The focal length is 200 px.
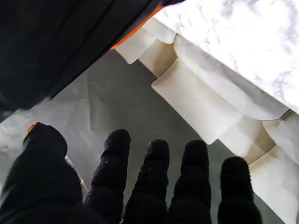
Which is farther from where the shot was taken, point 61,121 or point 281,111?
point 61,121

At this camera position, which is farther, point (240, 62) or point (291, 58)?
point (240, 62)

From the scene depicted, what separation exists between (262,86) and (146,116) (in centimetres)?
39.5

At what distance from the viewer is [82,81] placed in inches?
30.95

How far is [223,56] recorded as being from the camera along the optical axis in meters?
0.447

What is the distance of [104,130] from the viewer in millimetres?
723

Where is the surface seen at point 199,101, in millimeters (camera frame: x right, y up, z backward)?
(174, 37, -696)

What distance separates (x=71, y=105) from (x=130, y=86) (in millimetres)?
256

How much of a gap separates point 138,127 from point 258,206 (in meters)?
0.444

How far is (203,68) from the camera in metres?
0.693

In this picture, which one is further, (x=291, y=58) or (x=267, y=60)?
(x=267, y=60)

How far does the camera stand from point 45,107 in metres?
0.814

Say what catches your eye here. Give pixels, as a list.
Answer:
- backpack (19,36)

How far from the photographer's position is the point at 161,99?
734 mm

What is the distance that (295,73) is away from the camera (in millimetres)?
311

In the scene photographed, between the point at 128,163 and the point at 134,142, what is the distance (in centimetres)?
7.6

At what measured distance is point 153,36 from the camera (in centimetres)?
79.9

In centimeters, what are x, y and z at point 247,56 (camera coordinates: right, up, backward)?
(17.9, 10.1, -37.3)
